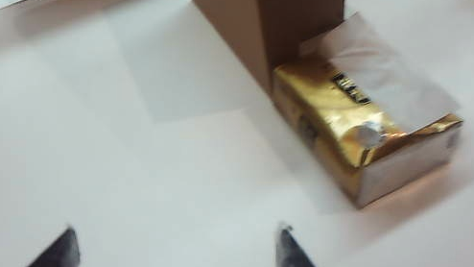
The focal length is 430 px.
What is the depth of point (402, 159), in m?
0.342
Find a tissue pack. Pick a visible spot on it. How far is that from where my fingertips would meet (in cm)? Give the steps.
Where the fingertips would meet: at (175, 246), depth ≈ 9.5 cm
Tissue pack: at (373, 157), depth ≈ 33.2 cm
Ahead = object depth − fingertip depth = 33.2 − 9.5 = 23.7 cm
Right of the fingertips ≈ 12.7 cm
Down from the fingertips ≈ 2.7 cm
Distance = √(ahead² + right² + down²) = √(23.7² + 12.7² + 2.7²) = 27.0 cm
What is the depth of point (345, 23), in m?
0.423
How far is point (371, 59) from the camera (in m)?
0.398
